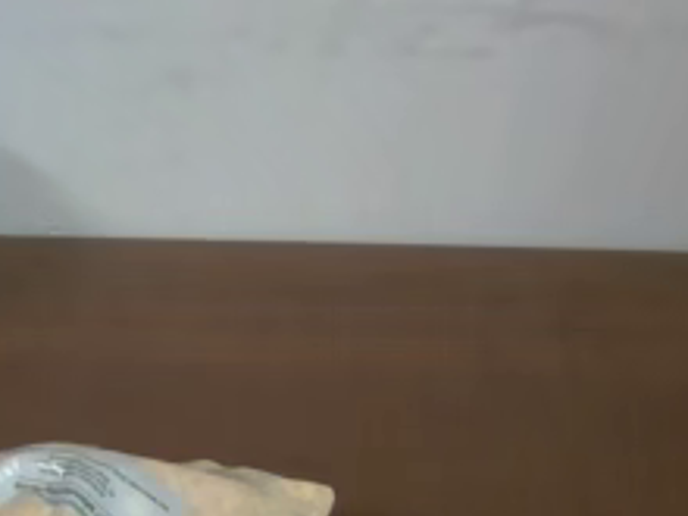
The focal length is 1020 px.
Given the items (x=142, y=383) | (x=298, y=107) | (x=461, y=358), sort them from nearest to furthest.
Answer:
(x=142, y=383)
(x=461, y=358)
(x=298, y=107)

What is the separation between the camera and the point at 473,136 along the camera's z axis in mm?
611

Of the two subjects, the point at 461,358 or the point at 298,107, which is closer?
the point at 461,358

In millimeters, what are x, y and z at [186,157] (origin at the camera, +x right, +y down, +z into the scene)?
(-96, -60, 613)

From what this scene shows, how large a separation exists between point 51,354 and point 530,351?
238mm

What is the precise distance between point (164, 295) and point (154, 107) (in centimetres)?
11.7

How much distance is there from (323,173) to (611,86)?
16.6 centimetres

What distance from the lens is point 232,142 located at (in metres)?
0.610

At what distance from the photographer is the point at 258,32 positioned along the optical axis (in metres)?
0.584

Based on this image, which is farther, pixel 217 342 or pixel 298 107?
pixel 298 107

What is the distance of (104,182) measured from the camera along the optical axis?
2.029 feet

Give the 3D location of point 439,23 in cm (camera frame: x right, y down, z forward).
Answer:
(5.0, -12.7, 58.4)

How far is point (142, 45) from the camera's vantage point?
58.5 centimetres

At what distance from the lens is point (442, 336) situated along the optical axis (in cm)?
52.9

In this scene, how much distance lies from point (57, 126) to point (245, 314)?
17.3cm

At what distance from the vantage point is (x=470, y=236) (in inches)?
25.11

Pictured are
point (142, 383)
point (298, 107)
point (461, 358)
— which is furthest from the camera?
point (298, 107)

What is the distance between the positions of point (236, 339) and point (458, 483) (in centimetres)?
15.3

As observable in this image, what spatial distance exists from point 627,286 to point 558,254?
0.161ft

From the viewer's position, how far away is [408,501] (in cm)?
39.8

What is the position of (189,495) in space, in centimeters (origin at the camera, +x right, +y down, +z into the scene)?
(-5.2, 8.1, 33.6)

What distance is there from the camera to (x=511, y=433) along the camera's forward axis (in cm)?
44.8
